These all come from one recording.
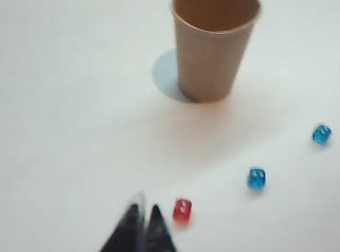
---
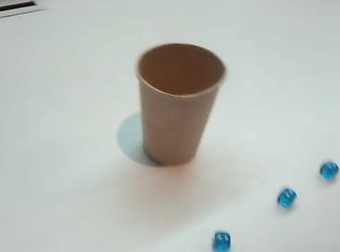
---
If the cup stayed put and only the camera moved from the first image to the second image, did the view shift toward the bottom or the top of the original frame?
The top
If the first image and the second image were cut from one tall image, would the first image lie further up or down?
Down
